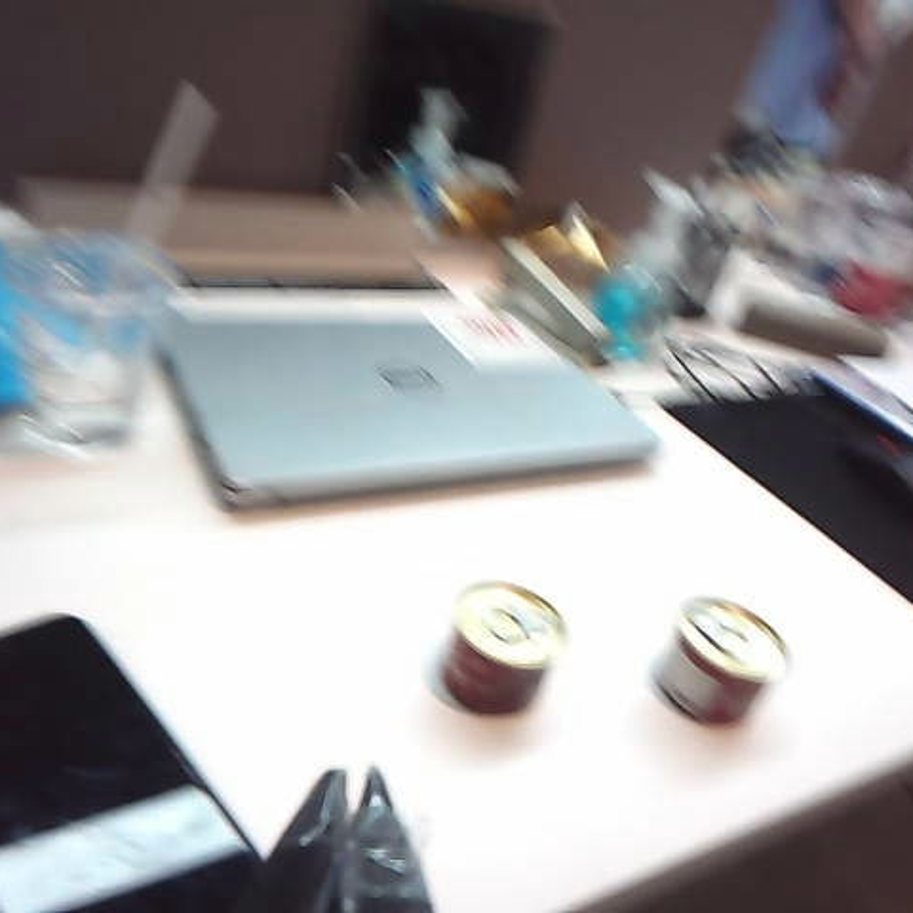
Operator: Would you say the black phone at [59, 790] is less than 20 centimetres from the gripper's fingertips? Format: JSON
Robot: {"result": false}
